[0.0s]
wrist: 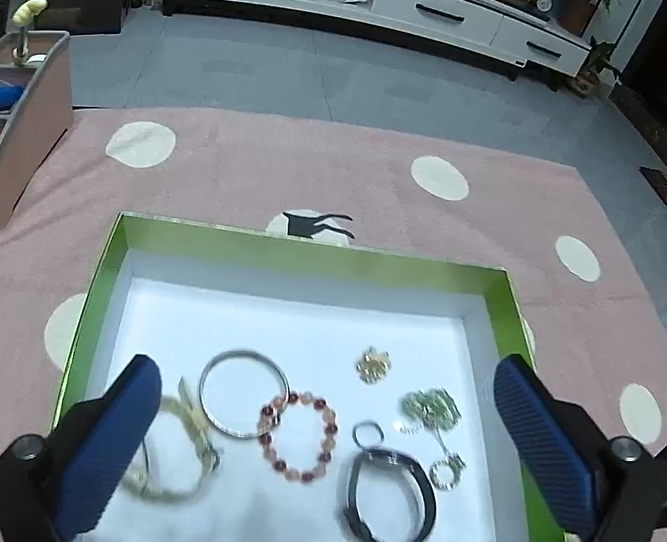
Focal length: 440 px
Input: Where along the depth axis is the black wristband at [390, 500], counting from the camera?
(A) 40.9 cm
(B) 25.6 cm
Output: (B) 25.6 cm
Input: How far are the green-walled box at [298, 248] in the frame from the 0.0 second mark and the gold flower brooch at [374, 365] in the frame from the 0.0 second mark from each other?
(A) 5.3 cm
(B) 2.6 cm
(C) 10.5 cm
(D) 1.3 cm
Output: (C) 10.5 cm
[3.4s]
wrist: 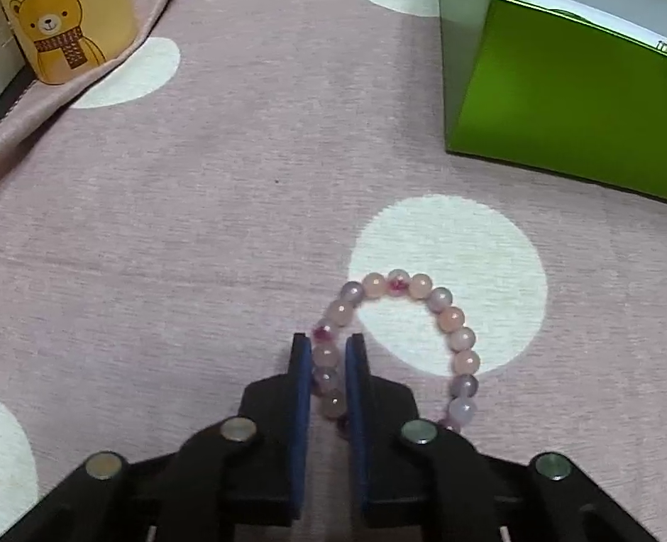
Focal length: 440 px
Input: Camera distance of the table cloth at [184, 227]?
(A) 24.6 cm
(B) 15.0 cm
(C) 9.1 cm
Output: (B) 15.0 cm
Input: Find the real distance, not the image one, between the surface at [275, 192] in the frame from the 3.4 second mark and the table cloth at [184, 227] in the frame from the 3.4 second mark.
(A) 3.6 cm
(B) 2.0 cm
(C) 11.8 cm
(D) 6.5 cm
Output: (A) 3.6 cm
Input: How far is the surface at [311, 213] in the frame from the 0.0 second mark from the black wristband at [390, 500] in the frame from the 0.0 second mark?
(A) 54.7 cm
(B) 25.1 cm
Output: (B) 25.1 cm
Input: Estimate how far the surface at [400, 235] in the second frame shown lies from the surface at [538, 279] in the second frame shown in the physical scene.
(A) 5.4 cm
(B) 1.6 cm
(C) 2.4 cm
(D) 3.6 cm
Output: (A) 5.4 cm
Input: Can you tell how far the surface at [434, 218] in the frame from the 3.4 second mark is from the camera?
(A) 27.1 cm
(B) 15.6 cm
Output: (B) 15.6 cm
